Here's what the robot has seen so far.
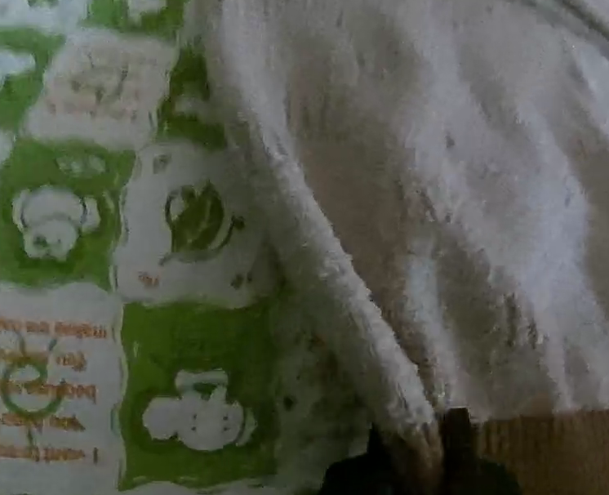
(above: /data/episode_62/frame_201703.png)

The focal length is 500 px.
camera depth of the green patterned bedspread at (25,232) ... 12.2cm
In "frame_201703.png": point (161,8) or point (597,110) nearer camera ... point (161,8)
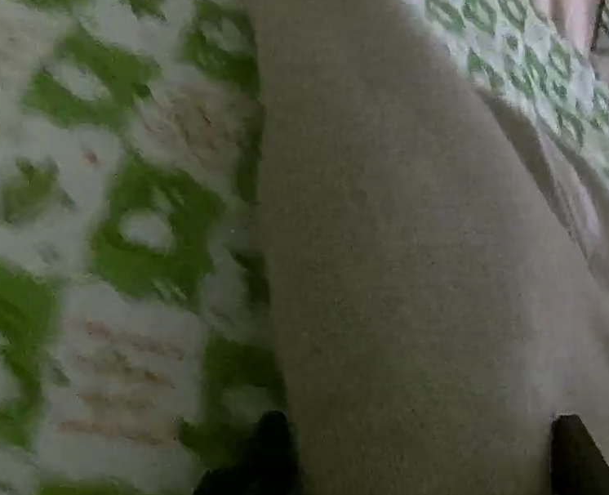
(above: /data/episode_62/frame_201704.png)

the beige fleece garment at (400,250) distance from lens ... 12.9cm
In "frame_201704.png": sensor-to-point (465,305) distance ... 12.3cm
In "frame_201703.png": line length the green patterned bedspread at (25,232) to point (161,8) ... 10.9cm
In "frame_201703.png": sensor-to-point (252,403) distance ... 12.5cm
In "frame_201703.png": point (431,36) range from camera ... 23.0cm
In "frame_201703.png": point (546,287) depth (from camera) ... 17.7cm
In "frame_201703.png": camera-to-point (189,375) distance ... 12.3cm
